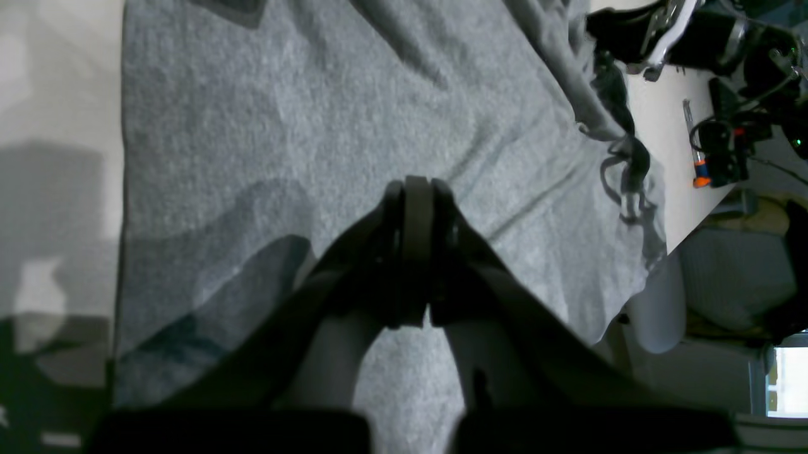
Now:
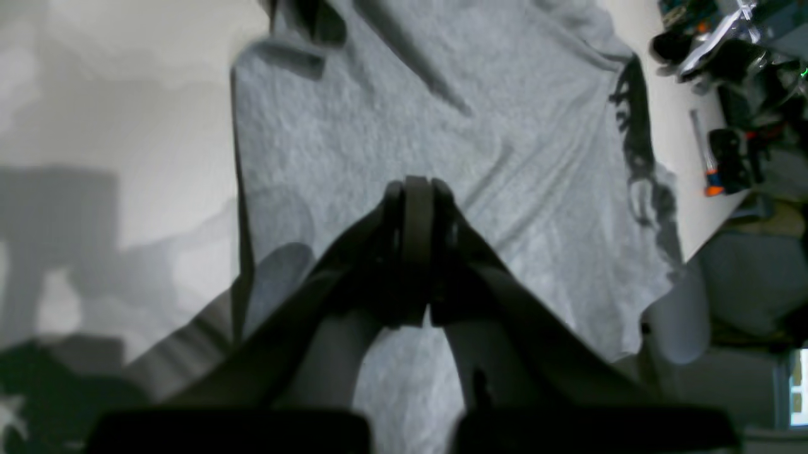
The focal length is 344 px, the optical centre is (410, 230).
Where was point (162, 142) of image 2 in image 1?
[85, 104]
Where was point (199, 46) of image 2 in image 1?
out of view
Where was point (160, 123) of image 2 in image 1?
[83, 81]
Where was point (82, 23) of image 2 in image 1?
out of view
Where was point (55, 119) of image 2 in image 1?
out of view
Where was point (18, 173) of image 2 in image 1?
out of view
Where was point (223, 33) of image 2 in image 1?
out of view
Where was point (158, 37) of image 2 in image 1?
out of view
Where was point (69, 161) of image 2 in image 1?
out of view
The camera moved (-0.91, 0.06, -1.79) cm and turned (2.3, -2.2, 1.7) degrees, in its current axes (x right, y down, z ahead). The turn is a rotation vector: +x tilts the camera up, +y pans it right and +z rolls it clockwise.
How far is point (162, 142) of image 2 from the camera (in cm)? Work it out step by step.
Match in image 1: (85, 104)
Lens distortion: small
Corrected for the turn = (85, 104) rotated by (-2.3, 2.2, -1.7) degrees = (110, 132)
Parallax in x = 110 - 162 = -52 px
Pixels from centre = 110 - 410 = -300 px
Depth = (focal length * move right - pixels from centre * move ahead) / parallax = (344 * (-0.91) - (-300) * (-1.79)) / (-52) = (-313.04 - 537) / (-52) = -850.04 / (-52) = 16.3 cm
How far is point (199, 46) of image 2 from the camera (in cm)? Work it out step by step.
Match in image 1: out of view, so can't triangulate
Estimated depth: about 16.5 cm
